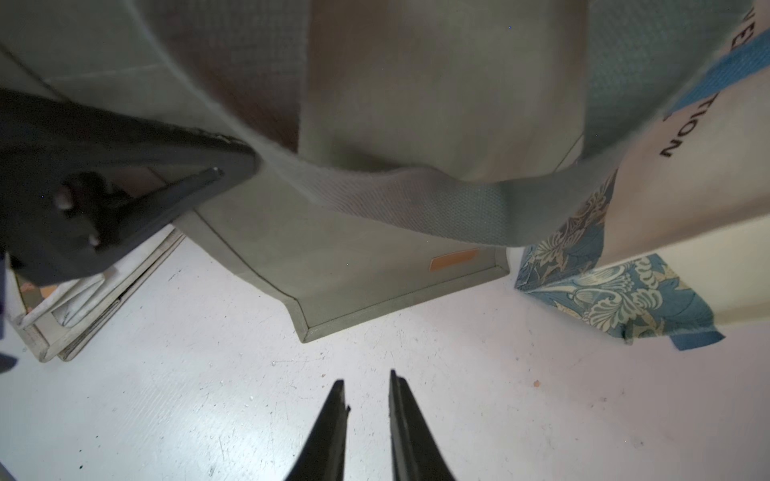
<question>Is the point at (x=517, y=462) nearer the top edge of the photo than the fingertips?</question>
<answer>No.</answer>
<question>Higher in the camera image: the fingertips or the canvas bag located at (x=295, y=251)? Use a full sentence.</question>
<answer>In the camera image, the canvas bag located at (x=295, y=251) appears higher than the fingertips.</answer>
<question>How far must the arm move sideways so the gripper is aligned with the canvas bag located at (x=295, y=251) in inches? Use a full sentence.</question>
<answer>The left/right displacement of the canvas bag located at (x=295, y=251) relative to the tool tip is 2.2 inches left.</answer>
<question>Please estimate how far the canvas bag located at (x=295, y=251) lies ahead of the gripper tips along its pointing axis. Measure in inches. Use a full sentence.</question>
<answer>For the fingertips to be even with the canvas bag located at (x=295, y=251), the arm must advance 4.1 inches.</answer>
